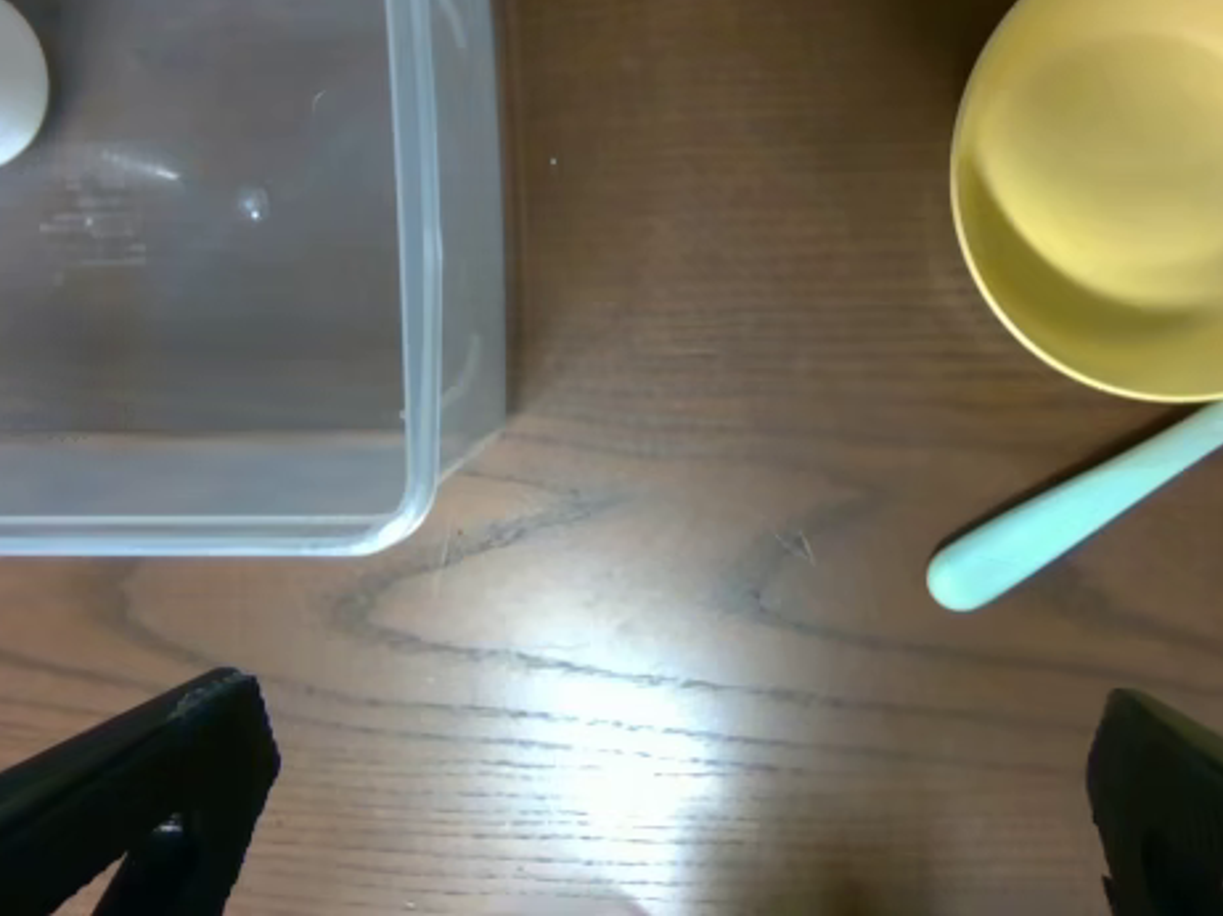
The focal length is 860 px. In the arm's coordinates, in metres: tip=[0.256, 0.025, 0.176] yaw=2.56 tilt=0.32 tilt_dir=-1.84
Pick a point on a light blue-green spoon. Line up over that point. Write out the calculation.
Light blue-green spoon: pixel (1007, 549)
Where the gripper would land: (729, 473)
Gap right in the picture ~ 0.088 m
Gap up in the picture ~ -0.021 m
Picture right, in the arm's axes = (cos(yaw), sin(yaw)) = (cos(2.56), sin(2.56)) = (-0.836, 0.549)
Picture up, in the arm's axes = (-sin(yaw), cos(yaw)) = (-0.549, -0.836)
Move = gap right * picture right + gap up * picture up = 0.088 * (-0.836, 0.549) + (-0.021) * (-0.549, -0.836) = (-0.062, 0.066) m
Goal = tip + move = (0.256, 0.025) + (-0.062, 0.066) = (0.194, 0.091) m
Length of the move = sqrt((-0.062)**2 + 0.066**2) = 0.091 m
Already lined up (within 0.02 m)? 0.091 >= 0.02, so no
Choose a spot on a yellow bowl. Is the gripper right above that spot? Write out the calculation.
Yellow bowl: pixel (1208, 146)
Where the gripper would land: (729, 473)
Gap right in the picture ~ 0.138 m
Gap up in the picture ~ 0.101 m
Picture right, in the arm's axes = (cos(yaw), sin(yaw)) = (cos(2.56), sin(2.56)) = (-0.836, 0.549)
Picture up, in the arm's axes = (-sin(yaw), cos(yaw)) = (-0.549, -0.836)
Move = gap right * picture right + gap up * picture up = 0.138 * (-0.836, 0.549) + 0.101 * (-0.549, -0.836) = (-0.171, -0.009) m
Goal = tip + move = (0.256, 0.025) + (-0.171, -0.009) = (0.085, 0.016) m
Length of the move = sqrt((-0.171)**2 + (-0.009)**2) = 0.171 m
Lined up (within 0.02 m)? 0.171 >= 0.02, so no
